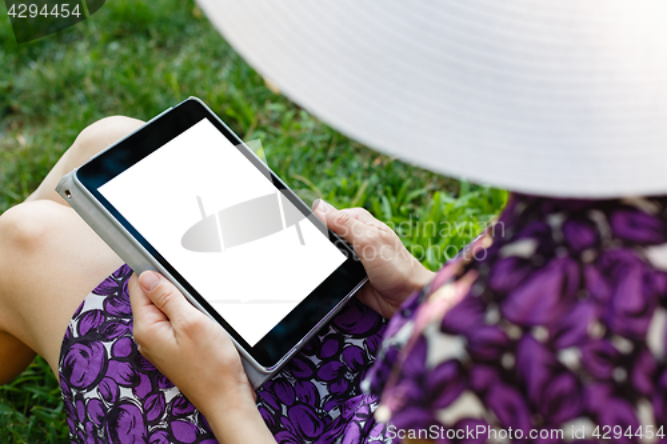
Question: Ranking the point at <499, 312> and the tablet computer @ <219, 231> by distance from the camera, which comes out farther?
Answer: The tablet computer @ <219, 231> is farther.

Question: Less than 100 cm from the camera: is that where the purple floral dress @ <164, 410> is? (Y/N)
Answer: Y

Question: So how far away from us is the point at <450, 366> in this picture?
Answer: Estimated at 47 cm.

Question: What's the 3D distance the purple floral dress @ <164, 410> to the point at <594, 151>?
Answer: About 35 cm.

